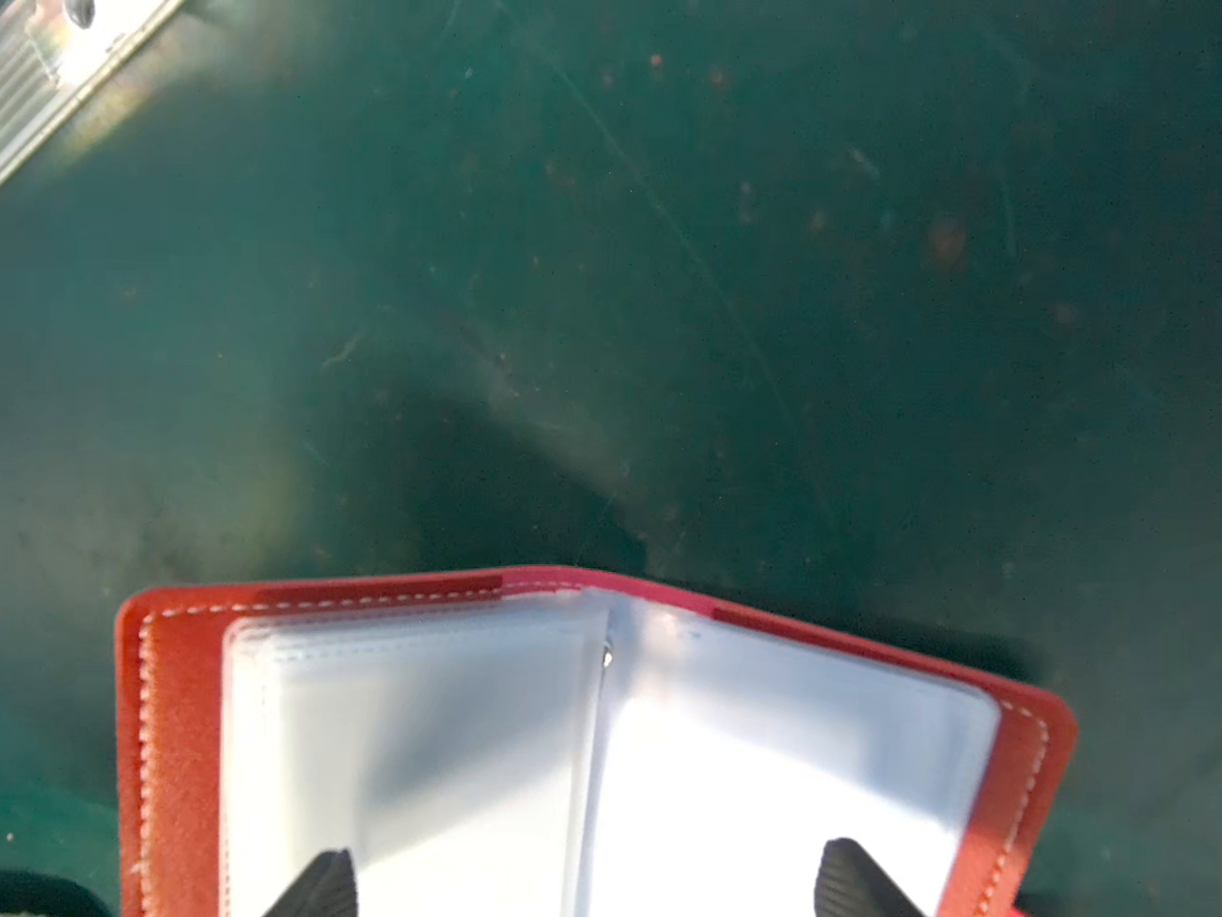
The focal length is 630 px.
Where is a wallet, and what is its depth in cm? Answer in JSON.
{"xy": [587, 758], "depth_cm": 11.0}
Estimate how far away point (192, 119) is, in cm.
13.2
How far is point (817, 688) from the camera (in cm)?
10.4
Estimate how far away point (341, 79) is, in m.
0.121
